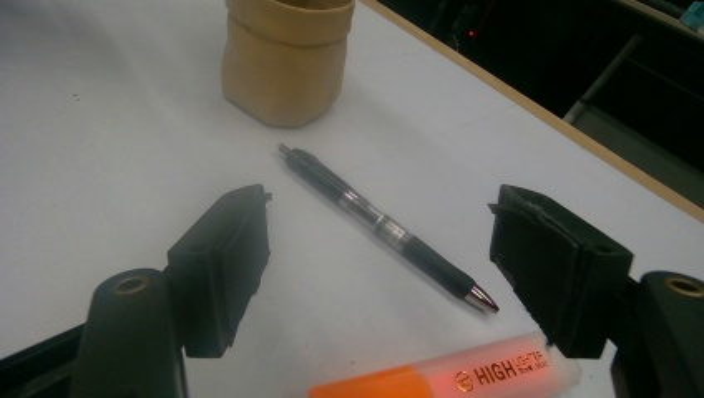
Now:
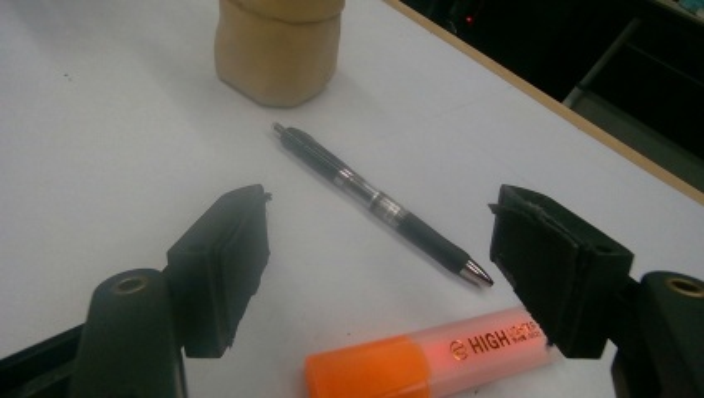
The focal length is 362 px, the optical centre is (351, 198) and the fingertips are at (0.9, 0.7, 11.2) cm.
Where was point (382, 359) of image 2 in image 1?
[387, 390]
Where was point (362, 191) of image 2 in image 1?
[367, 214]
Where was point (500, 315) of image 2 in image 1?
[506, 344]
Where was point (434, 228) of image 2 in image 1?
[439, 253]
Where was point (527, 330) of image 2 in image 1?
[533, 360]
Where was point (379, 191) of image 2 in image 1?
[384, 214]
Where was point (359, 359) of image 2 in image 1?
[363, 390]
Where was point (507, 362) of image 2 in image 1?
[513, 393]
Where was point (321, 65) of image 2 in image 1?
[326, 87]
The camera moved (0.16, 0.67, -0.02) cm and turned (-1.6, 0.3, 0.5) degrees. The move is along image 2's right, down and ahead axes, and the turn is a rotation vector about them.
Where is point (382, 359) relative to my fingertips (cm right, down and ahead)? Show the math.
Match in image 1: (387, 390)
Lens distortion: small
Without the rotation = (387, 390) rotated by (1.6, -0.3, -0.5) degrees = (386, 377)
Disparity in y = 377 − 359 = 18 px
Pixels from centre = 377 − 198 = 179 px
Depth = (focal length × move down − pixels from centre × move ahead) / disparity = (362 × 0.67 − 179 × (-0.02)) / 18 = (242.54 − (-3.58)) / 18 = 246.12 / 18 = 13.7 cm
Right of the camera = (x − centre x) × depth / focal length = (382 − 351) × 13.7 / 362 = 1.2 cm
Down from the camera = (y − centre y) × depth / focal length = (359 − 198) × 13.7 / 362 = 6.1 cm
Offset = (right, down, depth) − fingertips = (1.2, 6.1, 13.7) − (0.9, 0.7, 11.2) = (0.3, 5.4, 2.5) cm
Would closing now pinch that exact spot? no
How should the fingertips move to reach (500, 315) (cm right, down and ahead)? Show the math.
Match in image 1: (506, 344)
Lens distortion: small
Without the rotation = (506, 344) rotated by (1.6, -0.3, -0.5) degrees = (503, 331)
Disparity in y = 331 − 315 = 16 px
Pixels from centre = 331 − 198 = 133 px
Depth = (focal length × move down − pixels from centre × move ahead) / disparity = (362 × 0.67 − 133 × (-0.02)) / 16 = (242.54 − (-2.66)) / 16 = 245.2 / 16 = 15.3 cm
Right of the camera = (x − centre x) × depth / focal length = (500 − 351) × 15.3 / 362 = 6.3 cm
Down from the camera = (y − centre y) × depth / focal length = (315 − 198) × 15.3 / 362 = 4.9 cm
Offset = (right, down, depth) − fingertips = (6.3, 4.9, 15.3) − (0.9, 0.7, 11.2) = (5.4, 4.2, 4.1) cm
Would closing now pinch that exact spot? no
